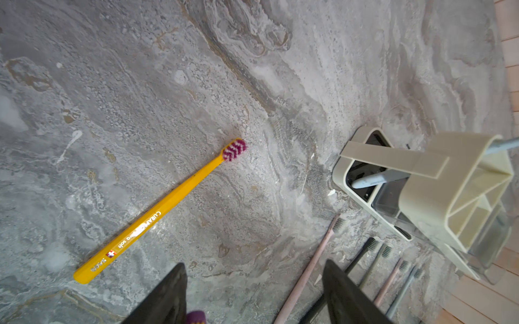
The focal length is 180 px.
Q: What's the move from fingertips to the cream toothbrush holder at [421, 196], per gripper axis? Report lengths in inches. Roughly is fine.
A: right by 5 inches; up by 0 inches; forward by 2 inches
